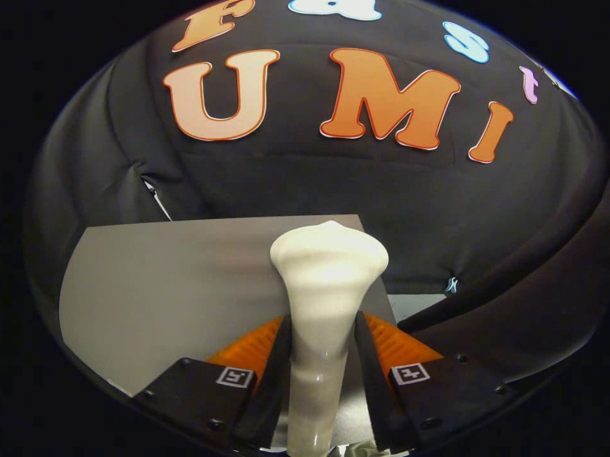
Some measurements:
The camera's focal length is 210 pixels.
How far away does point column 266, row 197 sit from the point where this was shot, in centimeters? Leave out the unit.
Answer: 71.3
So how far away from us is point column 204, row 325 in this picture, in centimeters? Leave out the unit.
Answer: 14.7
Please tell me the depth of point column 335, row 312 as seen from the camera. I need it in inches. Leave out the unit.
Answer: 5.1
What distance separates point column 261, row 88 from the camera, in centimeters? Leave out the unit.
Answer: 40.0
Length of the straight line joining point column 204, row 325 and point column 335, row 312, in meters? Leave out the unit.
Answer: 0.115
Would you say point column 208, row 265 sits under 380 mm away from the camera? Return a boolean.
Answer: true
